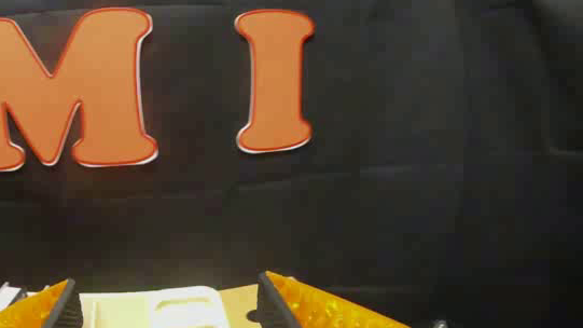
Distance from camera to point (243, 84): does it exceed 50 centimetres? Reply YES or NO.

YES

Distance from camera to point (430, 109): does it exceed 50 centimetres? Reply YES or NO.

YES

Distance from camera to point (301, 156): does it exceed 46 centimetres? Reply YES or NO.

YES

Distance from camera to point (342, 39): does it exceed 95 centimetres? Reply YES or NO.

NO

Distance from camera to point (5, 216): does it exceed 100 centimetres? Reply YES or NO.

NO

Distance from camera to point (107, 219): does it exceed 40 centimetres? Reply YES or NO.

YES

distance point (430, 109) and point (342, 39)
Measure in centimeters.

27.2 centimetres

